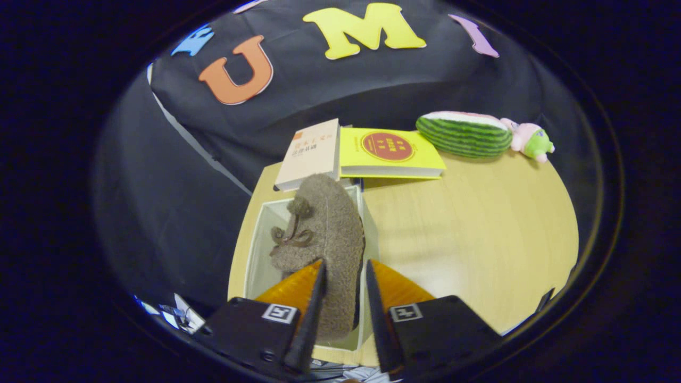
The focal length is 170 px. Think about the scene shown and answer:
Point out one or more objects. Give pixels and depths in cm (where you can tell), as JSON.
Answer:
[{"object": "open white storage box", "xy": [259, 250], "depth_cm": 28.3}, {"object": "wooden table", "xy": [468, 234], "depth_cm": 30.0}, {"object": "fuzzy brown shoe", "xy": [324, 223]}, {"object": "watermelon plush", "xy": [464, 135], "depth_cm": 34.1}]

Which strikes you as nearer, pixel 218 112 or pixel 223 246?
pixel 218 112

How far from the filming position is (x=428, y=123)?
406 mm

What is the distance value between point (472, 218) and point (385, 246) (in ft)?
0.705

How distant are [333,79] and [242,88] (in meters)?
0.365

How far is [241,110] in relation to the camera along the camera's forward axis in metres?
0.543

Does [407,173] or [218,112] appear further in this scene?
[218,112]

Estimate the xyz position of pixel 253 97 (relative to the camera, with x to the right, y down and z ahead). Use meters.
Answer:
(-0.364, -0.455, 0.499)

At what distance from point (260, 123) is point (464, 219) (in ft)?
2.619

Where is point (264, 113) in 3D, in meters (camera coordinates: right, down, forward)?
(-0.330, -0.393, 0.565)

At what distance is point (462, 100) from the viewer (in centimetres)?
45.8

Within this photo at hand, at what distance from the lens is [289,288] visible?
0.314 feet

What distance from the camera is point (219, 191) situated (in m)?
0.747

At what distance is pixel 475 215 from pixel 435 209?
10.2 centimetres

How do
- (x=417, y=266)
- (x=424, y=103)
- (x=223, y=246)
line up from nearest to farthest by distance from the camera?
(x=417, y=266) < (x=424, y=103) < (x=223, y=246)

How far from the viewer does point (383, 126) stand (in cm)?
61.1

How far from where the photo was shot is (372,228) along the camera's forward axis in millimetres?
320

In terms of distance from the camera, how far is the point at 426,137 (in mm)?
450
